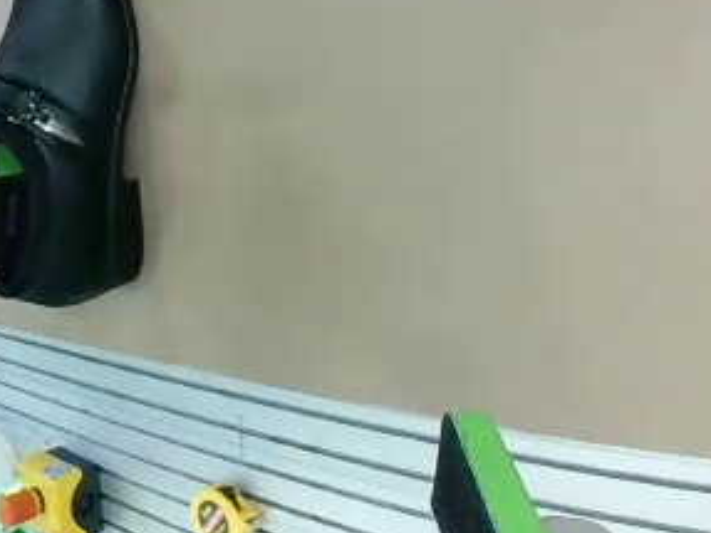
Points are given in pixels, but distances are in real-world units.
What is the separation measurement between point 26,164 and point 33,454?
507 millimetres

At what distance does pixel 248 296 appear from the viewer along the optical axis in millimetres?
523

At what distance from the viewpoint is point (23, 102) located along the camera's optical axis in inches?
20.24

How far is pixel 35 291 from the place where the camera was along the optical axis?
540mm

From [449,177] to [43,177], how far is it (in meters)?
0.250

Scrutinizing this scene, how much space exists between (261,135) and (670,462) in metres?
0.316

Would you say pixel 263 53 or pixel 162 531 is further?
pixel 162 531

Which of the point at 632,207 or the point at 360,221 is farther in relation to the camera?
the point at 360,221

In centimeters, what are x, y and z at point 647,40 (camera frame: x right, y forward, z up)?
(12.5, 35.5, 9.0)

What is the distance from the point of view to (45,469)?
89.1cm

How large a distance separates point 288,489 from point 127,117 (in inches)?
13.48

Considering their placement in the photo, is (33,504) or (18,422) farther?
(18,422)

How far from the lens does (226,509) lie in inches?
29.49

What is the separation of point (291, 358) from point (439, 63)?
0.191 metres

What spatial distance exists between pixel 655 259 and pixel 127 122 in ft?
1.139

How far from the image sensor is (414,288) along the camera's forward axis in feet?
1.483

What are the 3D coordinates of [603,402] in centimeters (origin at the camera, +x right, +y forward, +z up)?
(11.4, 39.8, -6.2)

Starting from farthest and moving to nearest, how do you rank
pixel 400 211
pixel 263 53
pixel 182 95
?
1. pixel 182 95
2. pixel 263 53
3. pixel 400 211

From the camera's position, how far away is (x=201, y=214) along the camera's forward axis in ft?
1.759

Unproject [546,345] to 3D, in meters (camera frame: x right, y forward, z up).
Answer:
(0.089, 0.411, -0.037)

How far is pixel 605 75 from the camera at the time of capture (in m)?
0.370

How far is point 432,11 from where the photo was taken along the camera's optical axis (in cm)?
41.5

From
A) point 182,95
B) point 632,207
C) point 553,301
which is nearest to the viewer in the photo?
point 632,207
